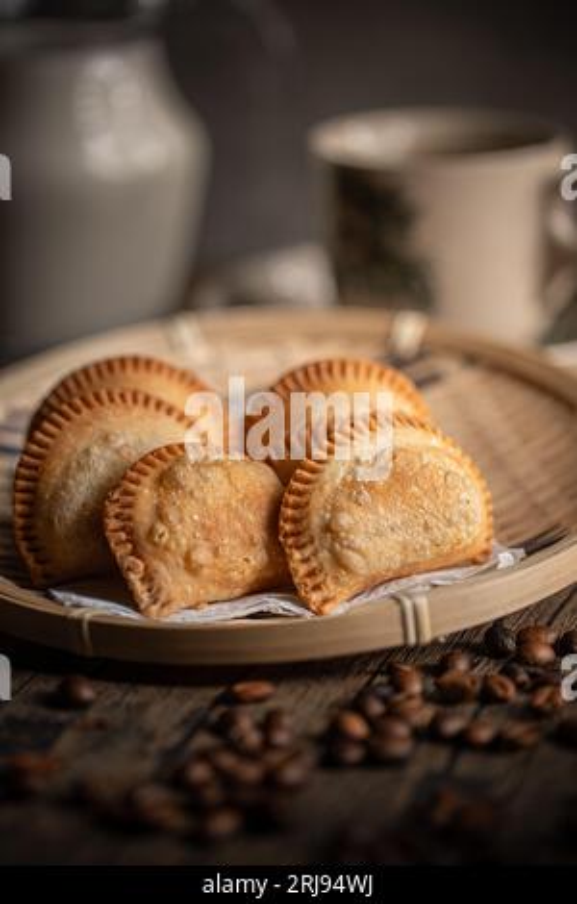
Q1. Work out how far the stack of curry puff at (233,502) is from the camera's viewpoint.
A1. 70 cm.

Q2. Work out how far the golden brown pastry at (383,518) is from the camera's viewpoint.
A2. 69 cm.

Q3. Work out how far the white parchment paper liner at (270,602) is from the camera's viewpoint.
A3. 69 cm.

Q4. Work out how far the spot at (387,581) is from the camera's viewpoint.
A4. 70 cm.

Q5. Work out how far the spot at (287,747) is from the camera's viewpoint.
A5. 64 cm.

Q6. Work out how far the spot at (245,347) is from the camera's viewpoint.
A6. 92 cm.

